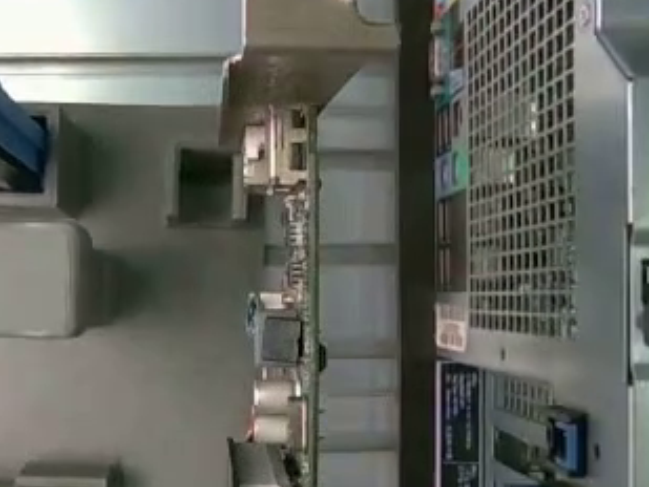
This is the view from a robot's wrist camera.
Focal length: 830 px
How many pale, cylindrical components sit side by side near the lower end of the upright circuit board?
Two
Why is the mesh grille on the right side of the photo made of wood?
The mesh grille isn't wood; it looks like metal.
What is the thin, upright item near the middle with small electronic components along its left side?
It is a circuit board seen edge-on.
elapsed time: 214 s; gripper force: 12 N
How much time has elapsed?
214 s
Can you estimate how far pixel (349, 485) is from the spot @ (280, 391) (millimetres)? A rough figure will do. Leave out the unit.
206
